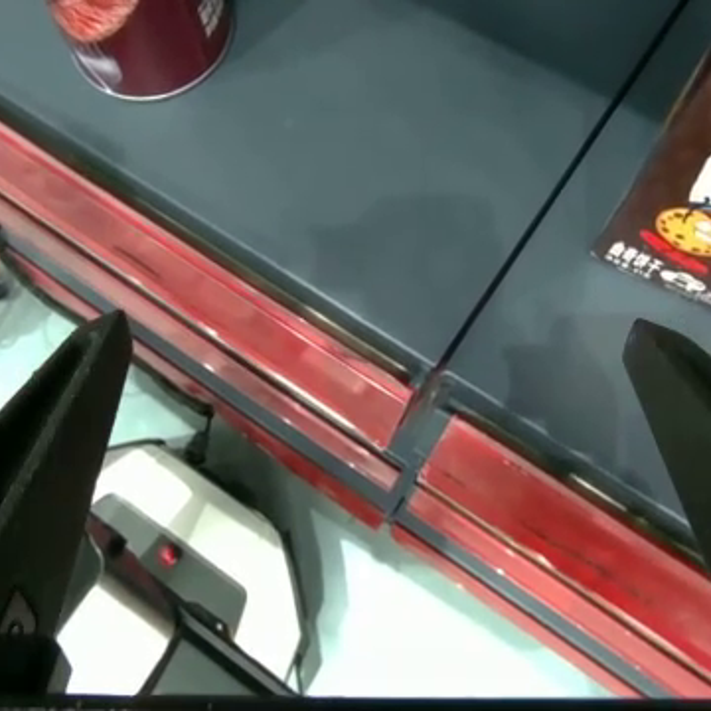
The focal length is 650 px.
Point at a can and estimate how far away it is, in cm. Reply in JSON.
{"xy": [149, 42], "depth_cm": 22.8}
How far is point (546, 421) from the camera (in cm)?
21.8
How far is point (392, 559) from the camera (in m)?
1.012
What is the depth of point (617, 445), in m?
0.215
